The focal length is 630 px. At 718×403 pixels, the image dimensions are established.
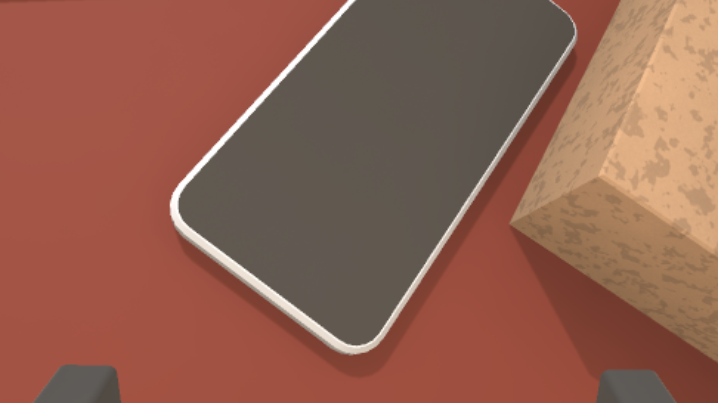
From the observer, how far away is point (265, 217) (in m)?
0.176

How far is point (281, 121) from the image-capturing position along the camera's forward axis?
0.607 ft

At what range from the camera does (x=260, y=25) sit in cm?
20.1

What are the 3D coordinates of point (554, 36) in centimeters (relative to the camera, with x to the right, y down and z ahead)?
(6.9, -5.9, 21.9)

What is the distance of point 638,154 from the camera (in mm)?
160

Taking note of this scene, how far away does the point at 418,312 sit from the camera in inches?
7.38

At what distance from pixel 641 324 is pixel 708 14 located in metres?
0.099

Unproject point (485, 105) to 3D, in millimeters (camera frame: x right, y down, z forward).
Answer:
(41, -31, 204)

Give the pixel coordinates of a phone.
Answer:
(377, 138)

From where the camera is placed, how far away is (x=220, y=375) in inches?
6.68

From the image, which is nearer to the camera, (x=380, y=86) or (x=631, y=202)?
(x=631, y=202)

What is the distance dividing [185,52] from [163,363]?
9.1 centimetres

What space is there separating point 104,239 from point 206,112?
0.046 metres

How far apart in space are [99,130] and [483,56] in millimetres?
122

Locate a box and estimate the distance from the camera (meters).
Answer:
[715,155], 0.166 meters

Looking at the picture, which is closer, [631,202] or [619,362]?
[631,202]

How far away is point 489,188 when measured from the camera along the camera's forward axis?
0.205 meters

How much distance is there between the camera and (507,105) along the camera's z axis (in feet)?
0.675
